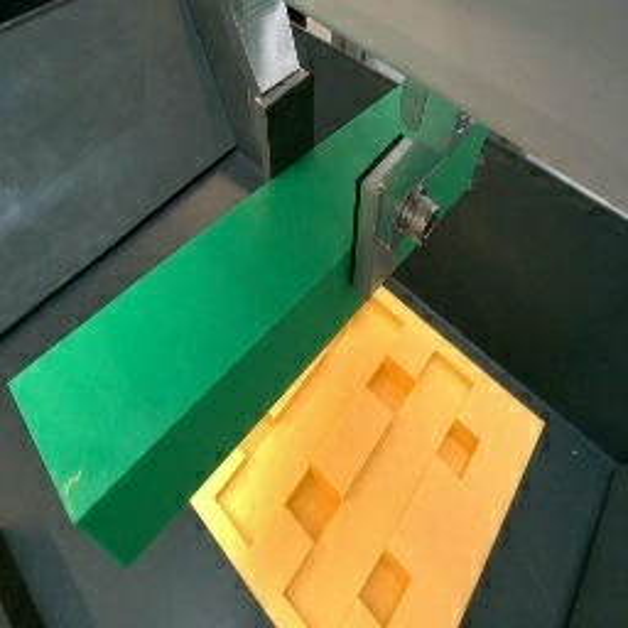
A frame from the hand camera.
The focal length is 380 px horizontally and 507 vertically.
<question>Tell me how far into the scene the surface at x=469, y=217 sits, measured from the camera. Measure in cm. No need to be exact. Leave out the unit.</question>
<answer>37</answer>
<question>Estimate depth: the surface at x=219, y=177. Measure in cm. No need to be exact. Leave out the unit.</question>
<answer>54</answer>
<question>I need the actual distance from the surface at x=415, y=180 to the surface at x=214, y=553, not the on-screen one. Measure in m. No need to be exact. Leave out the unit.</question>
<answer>0.30</answer>
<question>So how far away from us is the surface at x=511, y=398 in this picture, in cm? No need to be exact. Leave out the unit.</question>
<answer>33</answer>
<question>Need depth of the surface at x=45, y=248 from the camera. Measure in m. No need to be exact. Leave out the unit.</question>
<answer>0.43</answer>
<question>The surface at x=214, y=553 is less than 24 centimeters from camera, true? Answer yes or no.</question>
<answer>no</answer>
